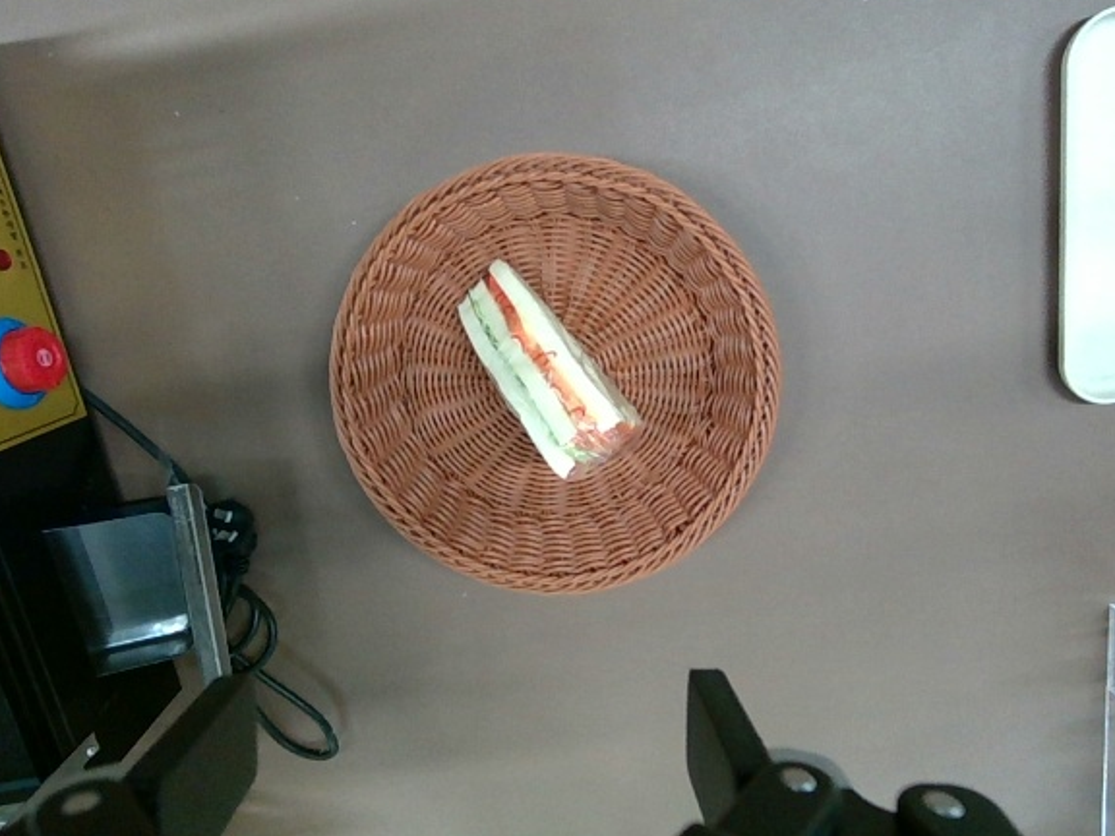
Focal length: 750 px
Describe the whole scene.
A round woven basket holding a sandwich sits near the middle of a plain grey surface. On the left are a yellow panel with a red button, a metal piece and a coiled black cable, and part of a white object with rounded corners is at the right edge. Black gripper parts show along the bottom.
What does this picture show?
A sandwich lies in a round reddish-brown wicker basket on a grey surface, with black gripper parts along the bottom edge.
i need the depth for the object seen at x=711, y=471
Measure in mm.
516 mm
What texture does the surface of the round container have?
A woven wicker texture
